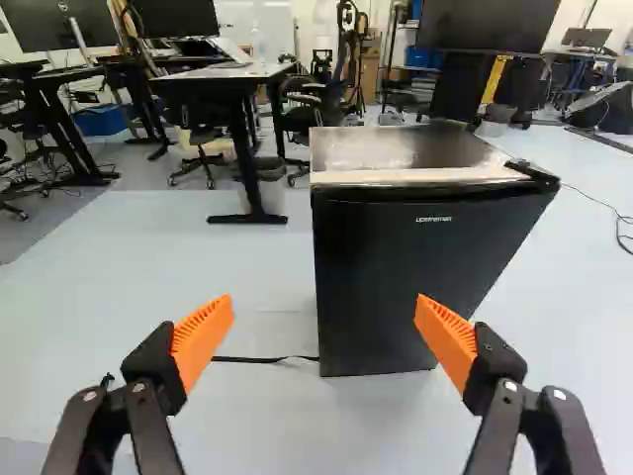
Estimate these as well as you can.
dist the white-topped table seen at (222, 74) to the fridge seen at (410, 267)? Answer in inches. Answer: 39.9
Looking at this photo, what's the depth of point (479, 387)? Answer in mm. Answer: 111
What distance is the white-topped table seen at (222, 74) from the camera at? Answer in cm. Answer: 91.4
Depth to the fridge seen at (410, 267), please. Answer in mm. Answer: 533
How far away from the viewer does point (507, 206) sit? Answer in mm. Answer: 444
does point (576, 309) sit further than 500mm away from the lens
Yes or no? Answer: yes
